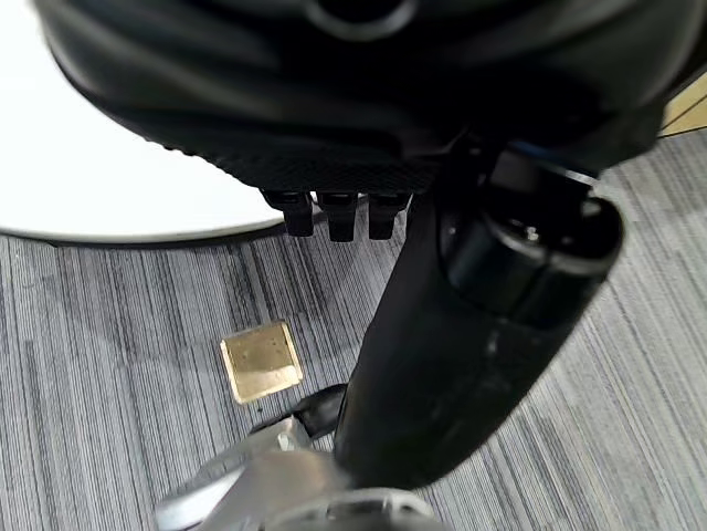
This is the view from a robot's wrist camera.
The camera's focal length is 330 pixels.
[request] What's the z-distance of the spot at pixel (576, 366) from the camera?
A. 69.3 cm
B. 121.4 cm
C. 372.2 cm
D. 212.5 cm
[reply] A.
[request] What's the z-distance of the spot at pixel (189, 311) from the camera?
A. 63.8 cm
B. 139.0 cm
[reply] A.
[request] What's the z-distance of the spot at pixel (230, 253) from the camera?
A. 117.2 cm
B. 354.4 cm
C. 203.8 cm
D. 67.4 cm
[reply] D.
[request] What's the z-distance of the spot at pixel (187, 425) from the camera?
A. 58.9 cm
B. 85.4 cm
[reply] A.
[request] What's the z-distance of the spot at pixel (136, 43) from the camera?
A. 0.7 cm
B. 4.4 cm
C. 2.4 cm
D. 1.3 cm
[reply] B.
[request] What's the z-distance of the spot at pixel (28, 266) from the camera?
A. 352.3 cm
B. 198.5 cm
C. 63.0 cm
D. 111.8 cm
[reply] C.
